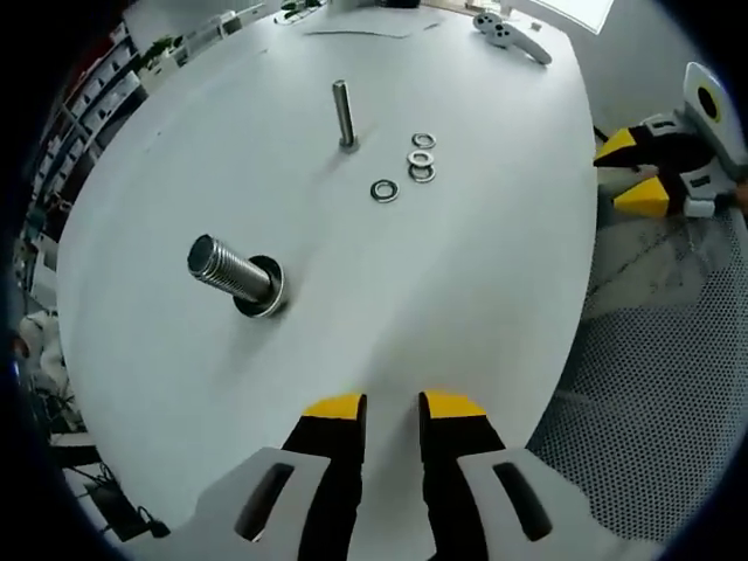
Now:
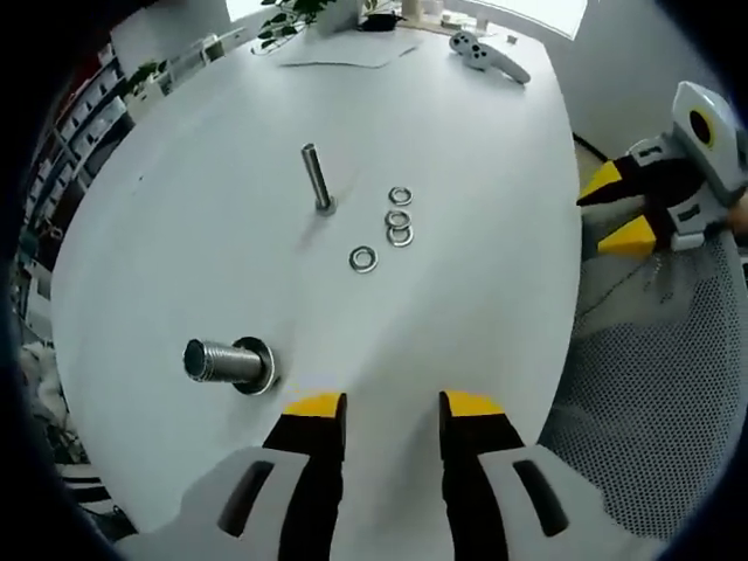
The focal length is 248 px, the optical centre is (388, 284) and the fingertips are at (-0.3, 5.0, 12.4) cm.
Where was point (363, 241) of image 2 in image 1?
[385, 175]
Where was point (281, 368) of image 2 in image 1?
[289, 289]
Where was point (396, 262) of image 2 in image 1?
[418, 196]
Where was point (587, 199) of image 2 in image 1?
[603, 160]
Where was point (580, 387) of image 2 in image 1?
[585, 371]
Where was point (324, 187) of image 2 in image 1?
[349, 124]
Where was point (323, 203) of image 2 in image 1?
[347, 140]
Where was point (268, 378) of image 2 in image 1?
[274, 298]
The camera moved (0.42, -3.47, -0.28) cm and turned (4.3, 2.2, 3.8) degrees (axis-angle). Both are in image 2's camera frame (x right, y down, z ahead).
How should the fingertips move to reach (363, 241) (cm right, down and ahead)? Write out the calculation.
In image 1: (385, 175)
Lens distortion: too large to triangulate
Depth by eye ≈ 17.5 cm
Right of the camera = (x − centre x) × depth / focal length = (363 − 388) × 17.5 / 248 = -1.8 cm
Down from the camera = (y − centre y) × depth / focal length = (241 − 284) × 17.5 / 248 = -3.0 cm
From the fingertips = (right, down, depth) − fingertips = (-1.8, -3.0, 17.5) − (-0.3, 5.0, 12.4) = (-1.5, -8.0, 5.1) cm
Would closing now pinch that exact spot? no
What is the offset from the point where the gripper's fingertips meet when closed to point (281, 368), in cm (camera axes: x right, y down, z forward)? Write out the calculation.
In image 1: (289, 289)
Lens distortion: too large to triangulate
Depth by eye ≈ 14.5 cm
Right of the camera ≈ -7.0 cm
Down from the camera ≈ 5.5 cm
From the fingertips = (right, down, depth) − fingertips = (-7.0, 5.5, 14.5) − (-0.3, 5.0, 12.4) = (-6.7, 0.5, 2.1) cm
Would closing now pinch that exact spot? no
